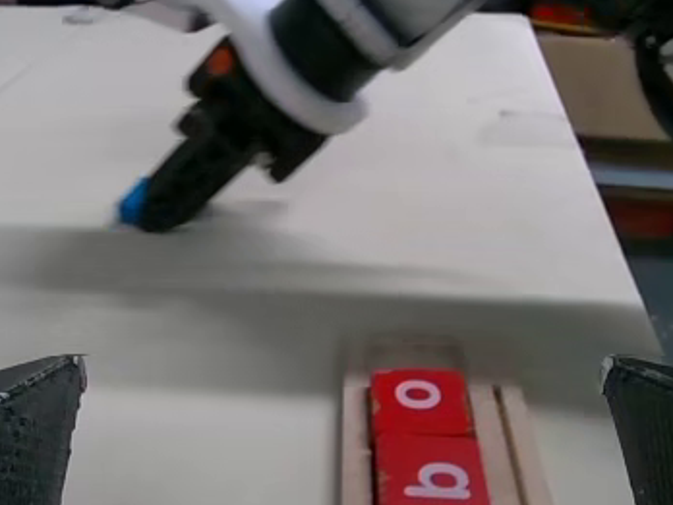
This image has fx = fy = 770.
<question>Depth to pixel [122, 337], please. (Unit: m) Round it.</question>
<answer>~0.29 metres</answer>
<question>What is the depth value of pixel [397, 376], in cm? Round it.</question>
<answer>~26 centimetres</answer>
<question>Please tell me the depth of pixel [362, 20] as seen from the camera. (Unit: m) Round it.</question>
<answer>~0.29 metres</answer>
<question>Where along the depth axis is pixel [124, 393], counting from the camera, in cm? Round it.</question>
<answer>~26 centimetres</answer>
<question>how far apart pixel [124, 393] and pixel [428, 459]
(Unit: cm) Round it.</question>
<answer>~11 centimetres</answer>
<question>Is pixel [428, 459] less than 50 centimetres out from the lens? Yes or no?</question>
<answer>Yes</answer>
